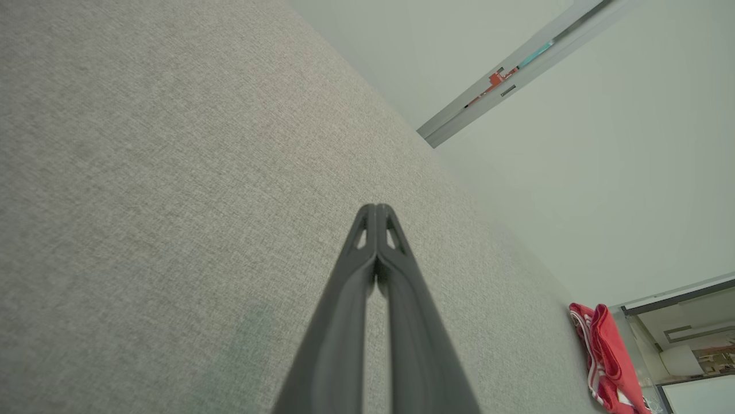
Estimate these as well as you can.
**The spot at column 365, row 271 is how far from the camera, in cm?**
About 7.1 centimetres

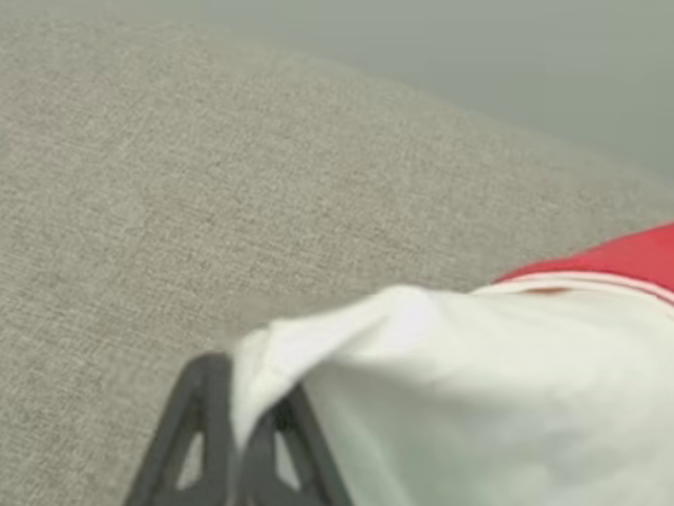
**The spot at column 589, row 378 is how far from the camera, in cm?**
About 12.9 centimetres

